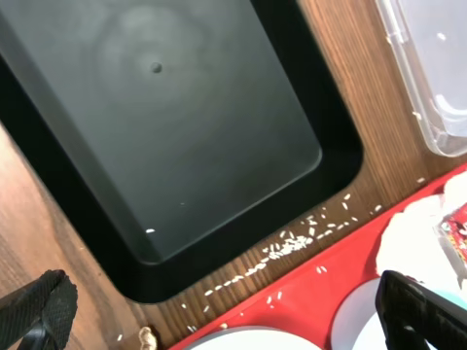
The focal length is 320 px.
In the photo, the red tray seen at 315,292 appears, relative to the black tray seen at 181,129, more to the right.
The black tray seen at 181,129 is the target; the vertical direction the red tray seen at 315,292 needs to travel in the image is up.
